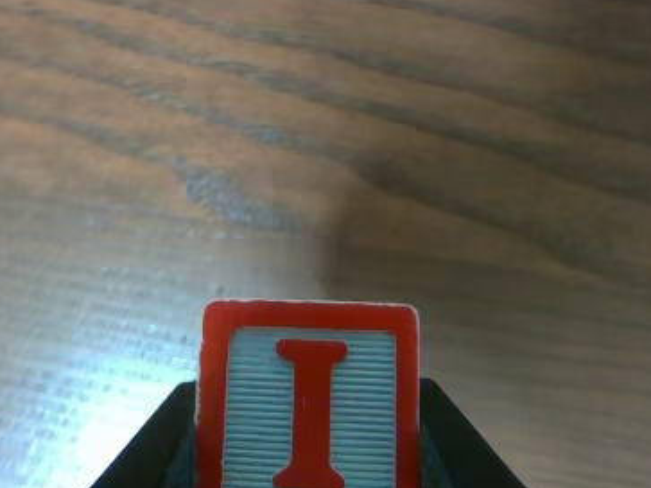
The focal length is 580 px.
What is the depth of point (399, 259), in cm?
14.7
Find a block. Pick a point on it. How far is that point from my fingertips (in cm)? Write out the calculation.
Where the fingertips would meet: pixel (294, 428), depth: about 9.5 cm
Block: pixel (307, 460), depth: about 7.6 cm
Ahead = object depth - fingertip depth = 7.6 - 9.5 = -1.9 cm
Right of the fingertips: about 0.2 cm
Down from the fingertips: about -0.3 cm
Total distance = sqrt(ahead^2 + right^2 + down^2) = sqrt((-1.9)^2 + 0.2^2 + (-0.3)^2) = 1.9 cm
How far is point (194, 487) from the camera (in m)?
0.077
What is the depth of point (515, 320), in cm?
14.4
